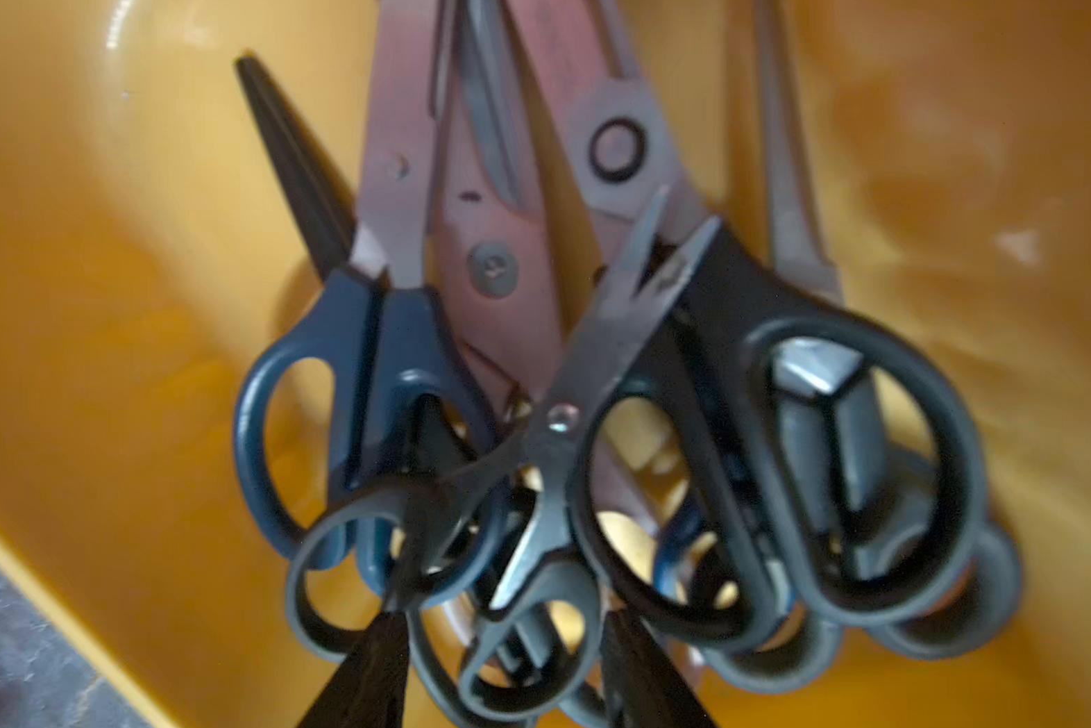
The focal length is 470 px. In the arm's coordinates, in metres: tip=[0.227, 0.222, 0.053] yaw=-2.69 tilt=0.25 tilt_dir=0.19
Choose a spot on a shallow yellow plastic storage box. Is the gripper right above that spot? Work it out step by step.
Shallow yellow plastic storage box: pixel (73, 270)
Going straight down, the gripper lands at: (507, 622)
Gap right in the picture ≈ -0.104 m
Gap up in the picture ≈ 0.063 m
Picture right, in the arm's axes = (cos(yaw), sin(yaw)) = (cos(-2.69), sin(-2.69)) = (-0.900, -0.436)
Picture up, in the arm's axes = (-sin(yaw), cos(yaw)) = (0.436, -0.900)
Move = gap right × picture right + gap up × picture up = -0.104 × (-0.900, -0.436) + 0.063 × (0.436, -0.900) = (0.121, -0.011) m
Target = tip + move = (0.227, 0.222) + (0.121, -0.011) = (0.348, 0.211) m
Length of the move = √(0.121² + (-0.011)²) = 0.121 m
Lined up (within 0.02 m)? 0.121 ≥ 0.02, so no
